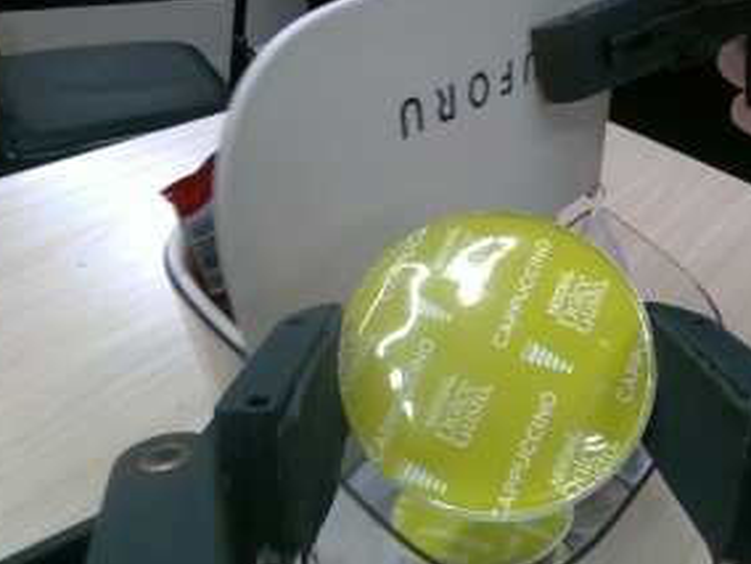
To fit around the yellow-lidded coffee capsule near x=495, y=356, the fingers should spread 4.7 centimeters.
The range from the camera to the yellow-lidded coffee capsule near x=495, y=356 is 8.5 centimeters.
